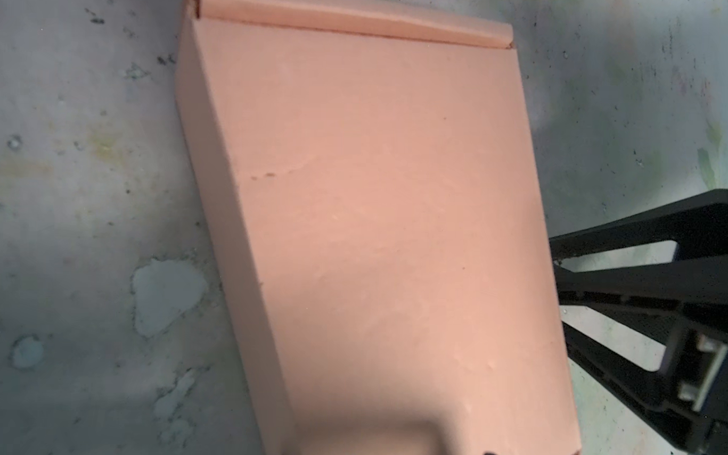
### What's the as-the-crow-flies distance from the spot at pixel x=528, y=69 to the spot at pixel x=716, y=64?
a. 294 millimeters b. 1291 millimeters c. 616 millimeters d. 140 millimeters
a. 294 millimeters

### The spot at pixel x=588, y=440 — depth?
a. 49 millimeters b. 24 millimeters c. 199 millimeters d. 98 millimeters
c. 199 millimeters

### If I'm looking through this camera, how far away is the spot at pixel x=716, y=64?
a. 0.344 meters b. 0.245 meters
a. 0.344 meters

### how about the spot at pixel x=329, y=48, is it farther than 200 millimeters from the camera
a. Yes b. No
b. No

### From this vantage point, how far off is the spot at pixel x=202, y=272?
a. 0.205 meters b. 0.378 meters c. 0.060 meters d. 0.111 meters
d. 0.111 meters

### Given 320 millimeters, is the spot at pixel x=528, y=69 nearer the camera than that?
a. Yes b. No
a. Yes

